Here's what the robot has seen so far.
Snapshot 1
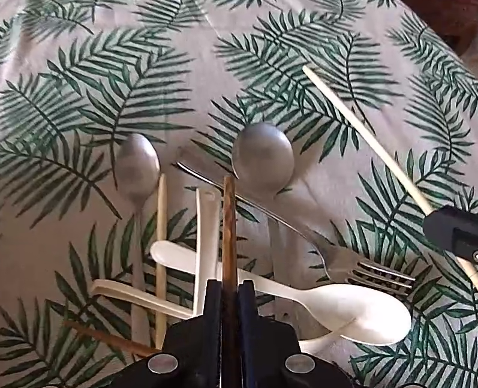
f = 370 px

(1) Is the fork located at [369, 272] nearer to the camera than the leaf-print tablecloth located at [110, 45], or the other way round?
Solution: The fork
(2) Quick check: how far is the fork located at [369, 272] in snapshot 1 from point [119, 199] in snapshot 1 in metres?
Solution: 0.168 meters
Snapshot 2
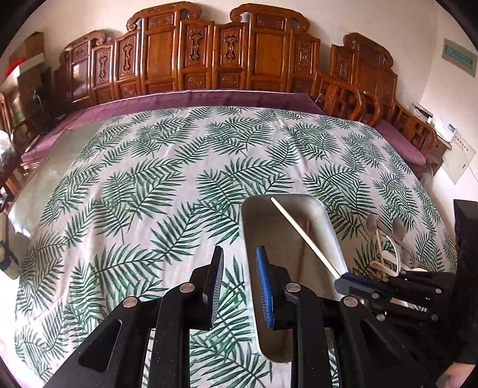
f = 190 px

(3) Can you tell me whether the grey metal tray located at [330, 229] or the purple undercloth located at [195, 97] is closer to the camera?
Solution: The grey metal tray
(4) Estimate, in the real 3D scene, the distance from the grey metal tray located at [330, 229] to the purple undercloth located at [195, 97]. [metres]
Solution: 0.998 meters
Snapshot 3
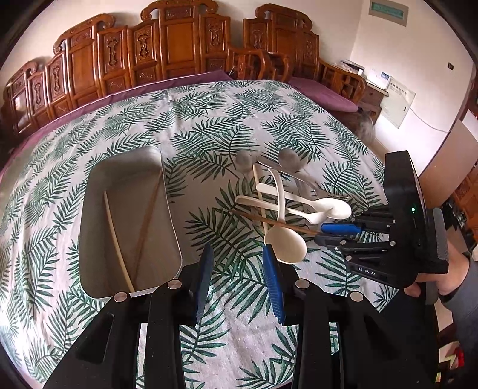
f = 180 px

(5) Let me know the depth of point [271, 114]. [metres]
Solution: 0.451 meters
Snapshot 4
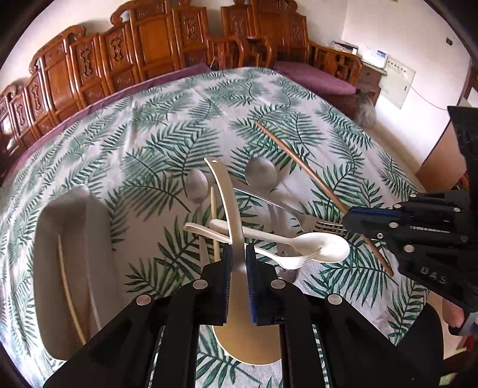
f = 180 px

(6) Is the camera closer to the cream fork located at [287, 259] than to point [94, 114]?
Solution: Yep
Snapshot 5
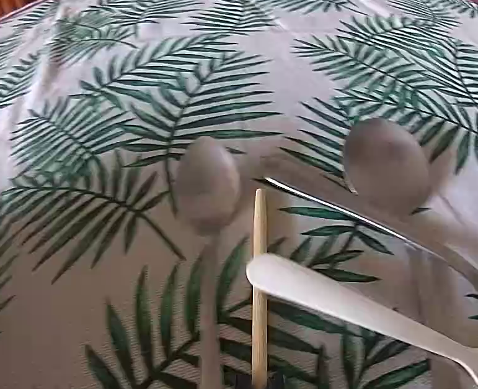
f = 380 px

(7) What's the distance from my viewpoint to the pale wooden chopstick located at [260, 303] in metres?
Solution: 0.135 meters
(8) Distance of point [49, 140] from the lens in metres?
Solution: 0.223 meters
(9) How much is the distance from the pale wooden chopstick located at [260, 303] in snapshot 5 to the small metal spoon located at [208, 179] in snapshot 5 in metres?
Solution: 0.071 meters
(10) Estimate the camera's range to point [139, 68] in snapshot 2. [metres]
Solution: 0.933 meters
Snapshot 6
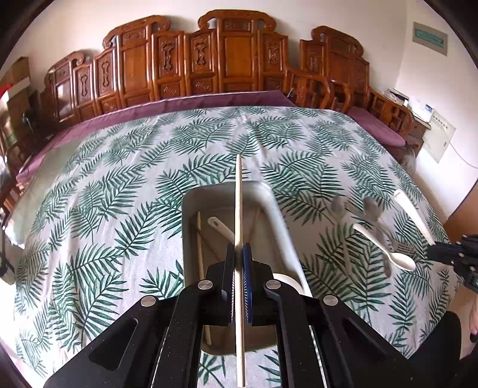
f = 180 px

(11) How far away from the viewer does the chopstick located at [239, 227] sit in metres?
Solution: 0.131 meters
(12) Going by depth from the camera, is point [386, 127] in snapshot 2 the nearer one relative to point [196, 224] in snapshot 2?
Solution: Nope
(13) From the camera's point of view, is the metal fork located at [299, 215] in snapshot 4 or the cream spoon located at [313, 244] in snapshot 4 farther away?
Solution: The metal fork
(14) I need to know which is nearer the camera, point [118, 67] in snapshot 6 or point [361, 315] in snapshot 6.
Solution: Point [361, 315] in snapshot 6
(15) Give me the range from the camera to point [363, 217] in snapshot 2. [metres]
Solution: 0.313 meters
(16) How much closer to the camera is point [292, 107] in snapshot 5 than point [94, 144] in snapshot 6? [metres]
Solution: 0.228 meters
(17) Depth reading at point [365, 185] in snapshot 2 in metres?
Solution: 0.378 meters
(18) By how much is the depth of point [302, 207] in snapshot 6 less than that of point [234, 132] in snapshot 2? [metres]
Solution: 0.167 meters
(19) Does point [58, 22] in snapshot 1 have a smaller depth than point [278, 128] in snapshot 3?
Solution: Yep
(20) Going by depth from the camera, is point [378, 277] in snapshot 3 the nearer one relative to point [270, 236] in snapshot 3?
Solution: Yep
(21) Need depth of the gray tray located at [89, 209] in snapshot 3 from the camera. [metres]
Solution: 0.188 meters
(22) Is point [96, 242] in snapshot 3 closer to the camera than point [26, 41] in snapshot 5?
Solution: Yep
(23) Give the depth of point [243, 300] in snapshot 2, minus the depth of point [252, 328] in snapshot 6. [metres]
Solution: 0.031 meters
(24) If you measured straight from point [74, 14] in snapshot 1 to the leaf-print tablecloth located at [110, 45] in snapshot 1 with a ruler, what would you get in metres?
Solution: 0.086 meters
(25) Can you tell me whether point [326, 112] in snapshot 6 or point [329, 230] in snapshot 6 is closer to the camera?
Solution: Point [329, 230] in snapshot 6
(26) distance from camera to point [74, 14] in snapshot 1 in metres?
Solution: 0.342 meters
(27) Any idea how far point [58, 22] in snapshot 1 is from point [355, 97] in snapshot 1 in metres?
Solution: 0.313 meters
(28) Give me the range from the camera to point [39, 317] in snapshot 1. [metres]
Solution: 0.185 meters
